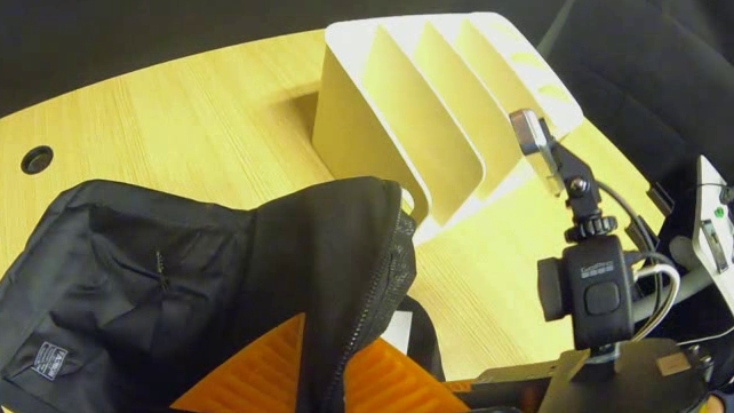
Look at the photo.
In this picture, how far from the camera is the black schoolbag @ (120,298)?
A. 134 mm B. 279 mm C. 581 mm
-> B
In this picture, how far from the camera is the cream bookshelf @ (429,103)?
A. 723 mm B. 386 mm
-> B
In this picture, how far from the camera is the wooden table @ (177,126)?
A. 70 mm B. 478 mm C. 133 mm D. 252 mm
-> B
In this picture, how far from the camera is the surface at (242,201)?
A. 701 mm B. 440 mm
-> B
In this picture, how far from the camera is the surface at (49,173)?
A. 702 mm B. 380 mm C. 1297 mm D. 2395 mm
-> B
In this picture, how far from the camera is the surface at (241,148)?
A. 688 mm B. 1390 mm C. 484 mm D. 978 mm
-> C
